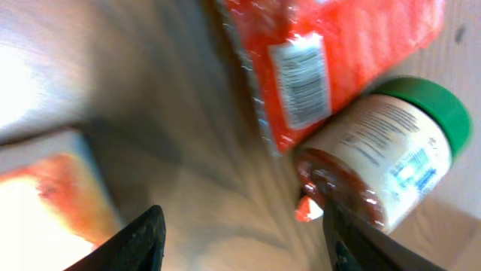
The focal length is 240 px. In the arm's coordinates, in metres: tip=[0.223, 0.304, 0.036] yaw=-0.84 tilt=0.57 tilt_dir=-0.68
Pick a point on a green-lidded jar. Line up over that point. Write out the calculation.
Green-lidded jar: pixel (387, 162)
Where the gripper would land: (194, 176)
Error right in the image ≈ 0.082 m
Error up in the image ≈ 0.010 m
Image right, in the arm's axes = (cos(yaw), sin(yaw)) = (cos(-0.84), sin(-0.84)) = (0.667, -0.745)
Image up, in the arm's axes = (-sin(yaw), cos(yaw)) = (0.745, 0.667)
Move = error right × image right + error up × image up = 0.082 × (0.667, -0.745) + 0.010 × (0.745, 0.667) = (0.062, -0.054) m
New position = tip + move = (0.223, 0.304) + (0.062, -0.054) = (0.285, 0.250) m
Length of the move = √(0.062² + (-0.054)²) = 0.082 m
Lined up before moving (within 0.02 m)? 0.082 ≥ 0.02, so no
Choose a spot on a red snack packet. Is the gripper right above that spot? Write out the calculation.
Red snack packet: pixel (330, 68)
Where the gripper would land: (194, 176)
Error right in the image ≈ 0.055 m
Error up in the image ≈ 0.055 m
Image right, in the arm's axes = (cos(yaw), sin(yaw)) = (cos(-0.84), sin(-0.84)) = (0.667, -0.745)
Image up, in the arm's axes = (-sin(yaw), cos(yaw)) = (0.745, 0.667)
Move = error right × image right + error up × image up = 0.055 × (0.667, -0.745) + 0.055 × (0.745, 0.667) = (0.078, -0.004) m
New position = tip + move = (0.223, 0.304) + (0.078, -0.004) = (0.301, 0.300) m
Length of the move = √(0.078² + (-0.004)²) = 0.078 m
Lined up (within 0.02 m)? 0.078 ≥ 0.02, so no
